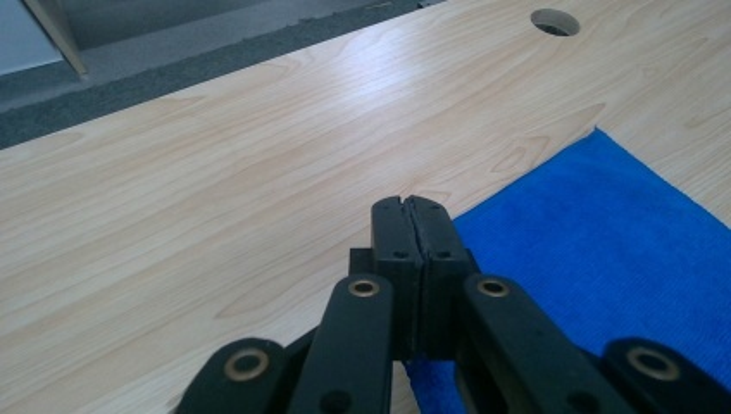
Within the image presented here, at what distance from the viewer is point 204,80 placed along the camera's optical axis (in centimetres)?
116.5

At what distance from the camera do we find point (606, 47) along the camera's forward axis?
0.35 m

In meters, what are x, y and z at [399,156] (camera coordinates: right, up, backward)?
(0.024, 0.035, -0.261)

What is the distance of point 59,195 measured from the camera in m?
0.23

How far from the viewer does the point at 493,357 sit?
61mm

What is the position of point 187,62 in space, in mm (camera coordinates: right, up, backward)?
(-577, 466, -1207)

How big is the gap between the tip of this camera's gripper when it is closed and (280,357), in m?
0.06

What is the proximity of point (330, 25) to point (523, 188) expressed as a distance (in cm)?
130.9

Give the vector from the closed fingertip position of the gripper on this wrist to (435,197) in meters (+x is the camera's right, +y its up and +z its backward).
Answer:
(0.035, 0.012, -0.131)

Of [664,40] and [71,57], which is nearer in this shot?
[664,40]

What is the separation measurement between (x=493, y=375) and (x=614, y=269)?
0.660 ft

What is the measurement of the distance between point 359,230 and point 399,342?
144 millimetres

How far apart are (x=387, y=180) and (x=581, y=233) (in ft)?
0.41

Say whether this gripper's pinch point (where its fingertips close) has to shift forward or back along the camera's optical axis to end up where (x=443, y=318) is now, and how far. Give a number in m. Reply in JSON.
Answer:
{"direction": "back", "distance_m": 0.028}

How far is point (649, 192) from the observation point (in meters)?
0.25

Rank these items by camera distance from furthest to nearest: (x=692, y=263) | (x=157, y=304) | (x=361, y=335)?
(x=692, y=263) > (x=157, y=304) > (x=361, y=335)

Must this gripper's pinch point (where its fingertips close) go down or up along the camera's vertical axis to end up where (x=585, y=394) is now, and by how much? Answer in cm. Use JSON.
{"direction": "down", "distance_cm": 1.8}

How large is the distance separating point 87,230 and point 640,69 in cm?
44.9

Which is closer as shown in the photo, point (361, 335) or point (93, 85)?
point (361, 335)

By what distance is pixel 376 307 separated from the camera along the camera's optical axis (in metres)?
0.07

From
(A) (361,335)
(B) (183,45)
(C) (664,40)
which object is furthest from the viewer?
(B) (183,45)

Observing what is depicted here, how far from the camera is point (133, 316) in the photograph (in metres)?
0.19

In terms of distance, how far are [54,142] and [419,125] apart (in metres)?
0.26

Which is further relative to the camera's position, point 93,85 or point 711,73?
point 93,85

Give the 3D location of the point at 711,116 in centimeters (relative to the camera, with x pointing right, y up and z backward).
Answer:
(28.3, 7.3, -30.3)

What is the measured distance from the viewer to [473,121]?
28.5 cm

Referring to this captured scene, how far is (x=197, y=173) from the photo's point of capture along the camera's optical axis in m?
0.24
